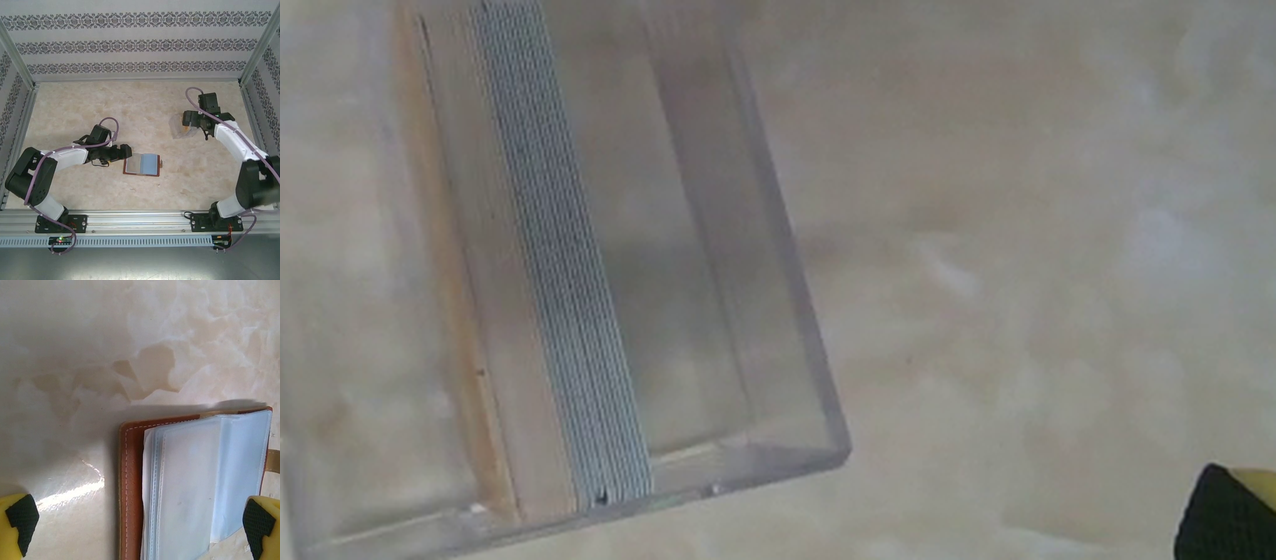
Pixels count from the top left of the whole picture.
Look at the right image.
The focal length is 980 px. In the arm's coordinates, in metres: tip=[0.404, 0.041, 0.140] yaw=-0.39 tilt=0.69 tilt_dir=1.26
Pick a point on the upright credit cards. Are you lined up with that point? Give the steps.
Upright credit cards: at (552, 265)
Going straight down, the gripper lands at: (737, 441)
Gap right in the picture ≈ -0.029 m
Gap up in the picture ≈ 0.032 m
Picture right, in the arm's axes = (cos(yaw), sin(yaw)) = (cos(-0.39), sin(-0.39)) = (0.925, -0.380)
Picture up, in the arm's axes = (-sin(yaw), cos(yaw)) = (0.380, 0.925)
Move = gap right · picture right + gap up · picture up = -0.029 · (0.925, -0.380) + 0.032 · (0.380, 0.925) = (-0.015, 0.041) m
Target = tip + move = (0.404, 0.041) + (-0.015, 0.041) = (0.389, 0.082) m
Length of the move = √((-0.015)² + 0.041²) = 0.044 m
Lined up (within 0.02 m)? 0.044 ≥ 0.02, so no
